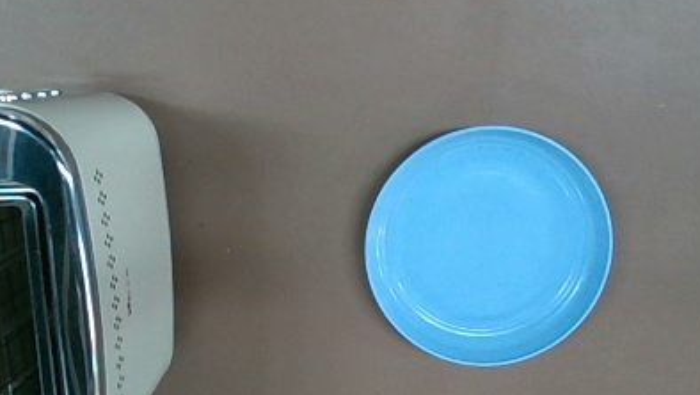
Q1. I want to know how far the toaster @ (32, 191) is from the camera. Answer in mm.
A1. I'd estimate 374 mm.

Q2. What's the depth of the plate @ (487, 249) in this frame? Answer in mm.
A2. The plate @ (487, 249) sits about 565 mm away.

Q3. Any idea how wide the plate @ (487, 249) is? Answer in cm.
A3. About 19.8 cm across.

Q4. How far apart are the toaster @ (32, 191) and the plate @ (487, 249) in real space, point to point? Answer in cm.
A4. 34.5 cm or so.

